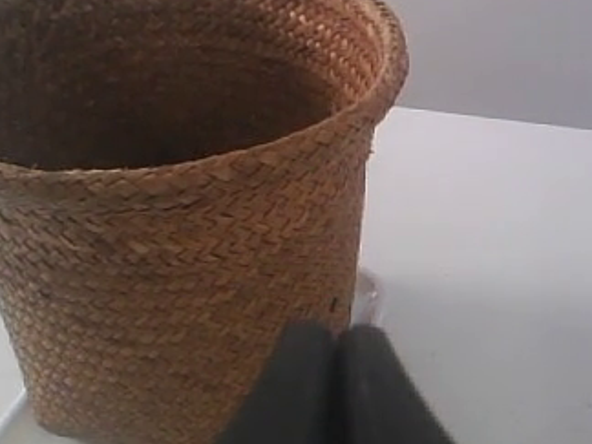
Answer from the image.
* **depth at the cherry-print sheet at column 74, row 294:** not in this picture
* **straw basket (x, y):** column 145, row 194
